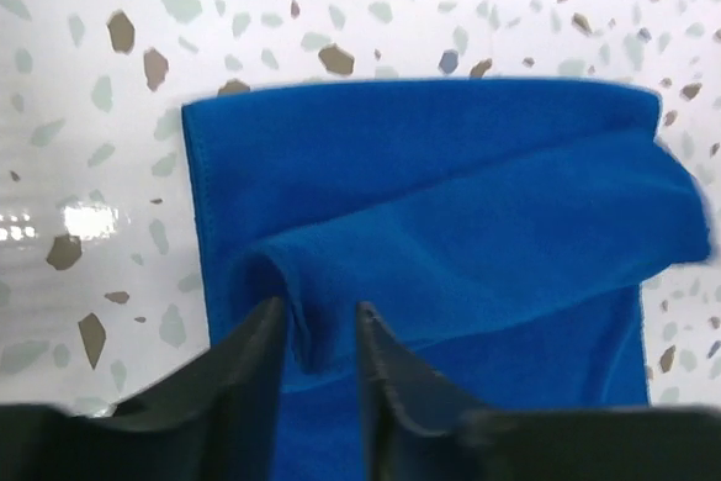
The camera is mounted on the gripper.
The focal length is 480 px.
forward distance from the jaw tips along the tool axis to the blue cloth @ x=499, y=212:
11 cm
the blue cloth sideways distance from gripper:
right 10 cm
